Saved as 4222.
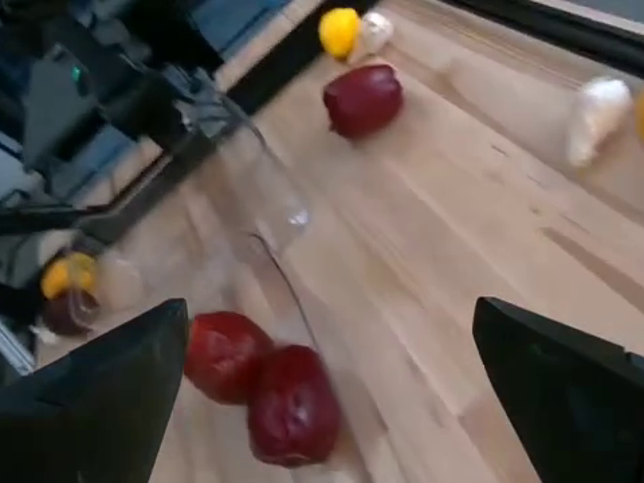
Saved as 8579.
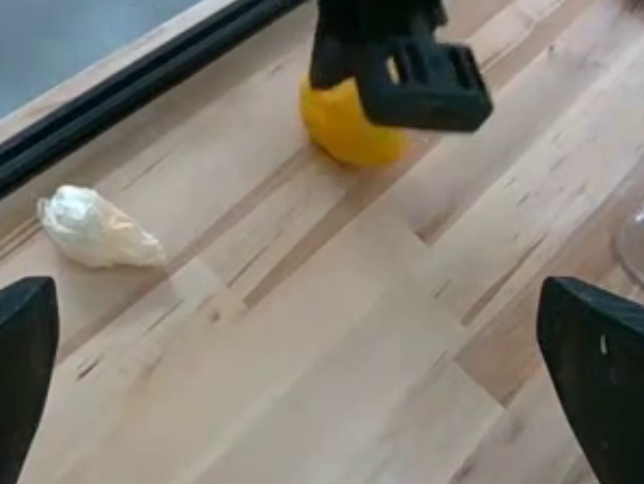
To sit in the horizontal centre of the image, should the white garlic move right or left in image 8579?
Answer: right
